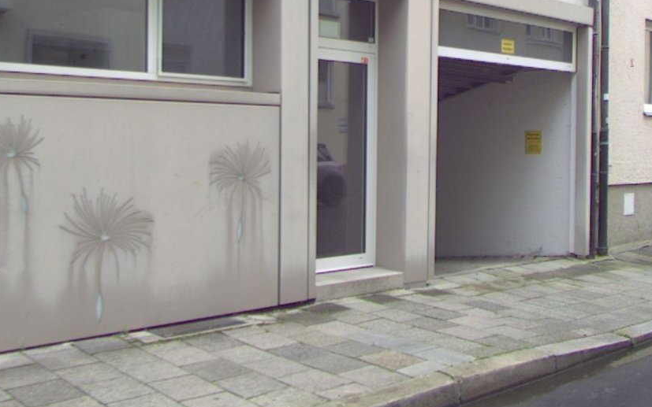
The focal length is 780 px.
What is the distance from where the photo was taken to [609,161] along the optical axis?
10483 mm

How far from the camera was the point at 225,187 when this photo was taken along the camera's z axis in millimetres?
6258

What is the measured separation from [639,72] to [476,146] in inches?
96.3

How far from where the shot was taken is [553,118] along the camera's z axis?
10561mm

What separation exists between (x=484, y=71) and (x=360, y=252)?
3353 millimetres

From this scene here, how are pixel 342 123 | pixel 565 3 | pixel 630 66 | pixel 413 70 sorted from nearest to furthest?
pixel 413 70 < pixel 342 123 < pixel 565 3 < pixel 630 66

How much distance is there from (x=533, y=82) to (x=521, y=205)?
5.33 feet

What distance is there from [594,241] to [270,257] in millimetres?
5333

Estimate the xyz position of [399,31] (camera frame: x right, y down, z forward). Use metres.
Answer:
(0.73, -1.66, 7.80)

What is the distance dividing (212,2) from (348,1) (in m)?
1.66

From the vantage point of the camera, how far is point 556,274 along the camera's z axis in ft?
29.8

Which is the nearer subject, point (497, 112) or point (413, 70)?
point (413, 70)

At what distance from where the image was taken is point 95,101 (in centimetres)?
540

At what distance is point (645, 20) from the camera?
36.9 feet

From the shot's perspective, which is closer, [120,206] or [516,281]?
[120,206]

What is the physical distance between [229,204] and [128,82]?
1.28 m

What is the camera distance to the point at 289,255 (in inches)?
267

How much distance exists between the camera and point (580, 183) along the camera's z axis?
1021 centimetres

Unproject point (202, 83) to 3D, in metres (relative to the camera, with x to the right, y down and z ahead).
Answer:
(-1.05, -0.98, 6.52)

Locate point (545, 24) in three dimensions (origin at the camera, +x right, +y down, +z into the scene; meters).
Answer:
(2.64, -2.10, 9.55)

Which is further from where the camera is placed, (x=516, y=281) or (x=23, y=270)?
(x=516, y=281)

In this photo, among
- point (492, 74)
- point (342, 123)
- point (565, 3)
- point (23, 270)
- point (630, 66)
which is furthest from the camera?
point (630, 66)

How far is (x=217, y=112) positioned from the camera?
616cm
